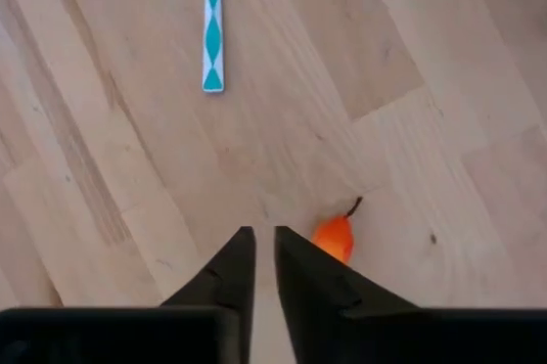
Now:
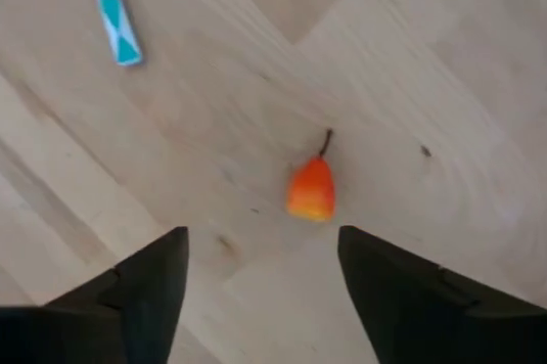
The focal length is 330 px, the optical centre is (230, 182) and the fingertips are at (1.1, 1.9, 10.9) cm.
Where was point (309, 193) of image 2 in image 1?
[332, 244]
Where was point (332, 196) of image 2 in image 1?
[349, 252]
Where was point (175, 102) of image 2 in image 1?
[238, 135]
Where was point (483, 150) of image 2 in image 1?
[479, 252]
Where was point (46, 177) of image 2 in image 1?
[98, 159]
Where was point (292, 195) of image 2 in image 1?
[316, 241]
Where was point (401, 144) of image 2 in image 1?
[415, 227]
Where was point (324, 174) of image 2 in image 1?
[346, 231]
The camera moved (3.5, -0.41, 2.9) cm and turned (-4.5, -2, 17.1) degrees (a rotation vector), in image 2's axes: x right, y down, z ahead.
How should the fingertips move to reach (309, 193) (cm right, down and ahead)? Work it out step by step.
In image 1: (332, 244)
Lens distortion: small
Corrected for the turn = (332, 244) rotated by (4.5, 2, -17.1) degrees = (354, 184)
Parallax in x = 354 - 309 = 45 px
Pixels from centre = 354 - 230 = 124 px
Depth = (focal length * move right - pixels from centre * move ahead) / parallax = (330 * 3.5 - 124 * 2.9) / 45 = (1155 - 359.6) / 45 = 795.4 / 45 = 17.7 cm
Right of the camera = (x - centre x) * depth / focal length = (309 - 230) * 17.7 / 330 = 4.2 cm
Down from the camera = (y - centre y) * depth / focal length = (193 - 182) * 17.7 / 330 = 0.6 cm
Offset = (right, down, depth) - fingertips = (4.2, 0.6, 17.7) - (1.1, 1.9, 10.9) = (3.1, -1.3, 6.8) cm
If I closed now, would that point be between the fingertips? no
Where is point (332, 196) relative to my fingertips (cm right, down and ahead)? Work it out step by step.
In image 1: (349, 252)
Lens distortion: small
Corrected for the turn = (349, 252) rotated by (4.5, 2, -17.1) degrees = (373, 187)
Parallax in x = 373 - 332 = 41 px
Pixels from centre = 373 - 230 = 143 px
Depth = (focal length * move right - pixels from centre * move ahead) / parallax = (330 * 3.5 - 143 * 2.9) / 41 = (1155 - 414.7) / 41 = 740.3 / 41 = 18.1 cm
Right of the camera = (x - centre x) * depth / focal length = (332 - 230) * 18.1 / 330 = 5.6 cm
Down from the camera = (y - centre y) * depth / focal length = (196 - 182) * 18.1 / 330 = 0.8 cm
Offset = (right, down, depth) - fingertips = (5.6, 0.8, 18.1) - (1.1, 1.9, 10.9) = (4.5, -1.1, 7.2) cm
If I closed now, would that point be between the fingertips? no
